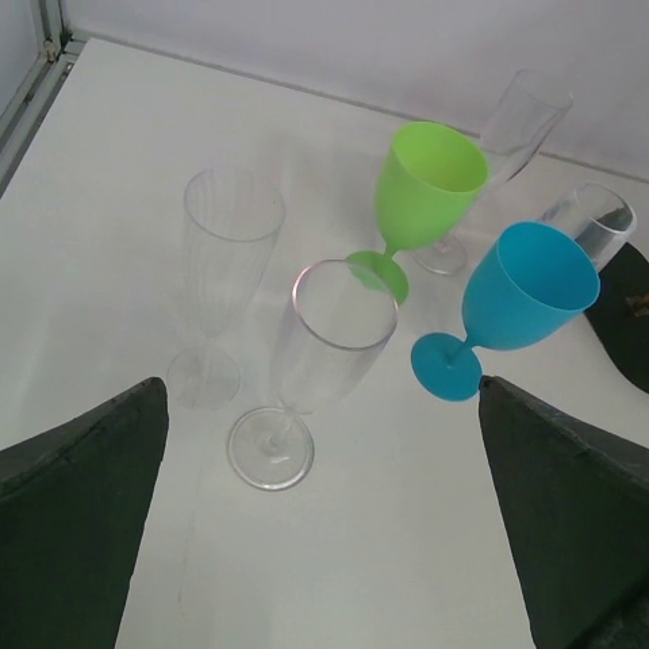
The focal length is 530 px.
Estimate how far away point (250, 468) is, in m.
0.41
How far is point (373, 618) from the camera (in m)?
0.38
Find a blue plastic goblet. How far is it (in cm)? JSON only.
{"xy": [534, 280], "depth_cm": 42.7}
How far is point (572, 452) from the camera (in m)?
0.09
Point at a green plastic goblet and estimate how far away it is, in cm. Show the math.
Position in the image: (436, 169)
Edge pixels: (378, 181), (447, 230)
Size in pixels = sqrt((447 - 378)^2 + (230 - 181)^2) = 85 px
Real size ≈ 7.1 cm
Depth = focal length * real size / size in pixels = 530 * 7.1 / 85 = 44.3 cm
